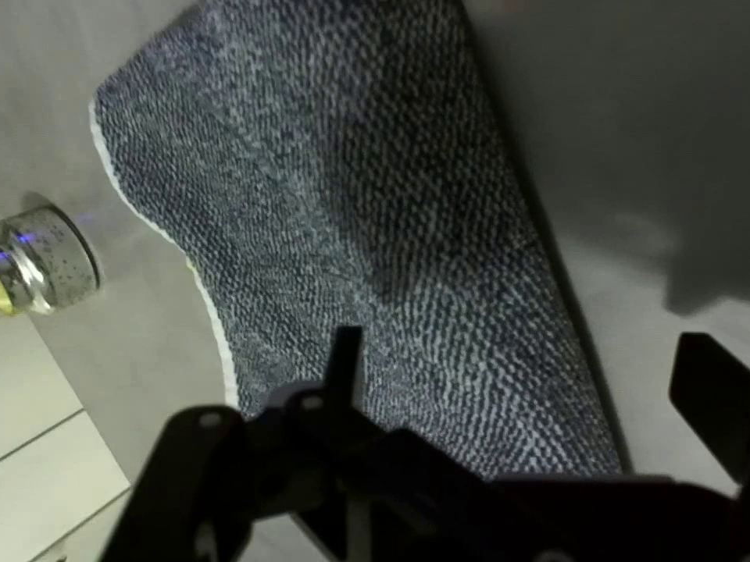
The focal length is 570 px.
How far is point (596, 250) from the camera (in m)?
0.197
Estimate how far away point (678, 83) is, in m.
0.160
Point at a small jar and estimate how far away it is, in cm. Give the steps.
Position in the image: (33, 264)
Opposite edges: (11, 217), (53, 309)
Size in the image = sqrt((53 - 11)**2 + (309 - 217)**2) = 101 px
Real size ~ 7.8 cm
Depth = focal length * real size / size in the image = 570 * 7.8 / 101 = 44.0 cm
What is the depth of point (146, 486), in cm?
9.0
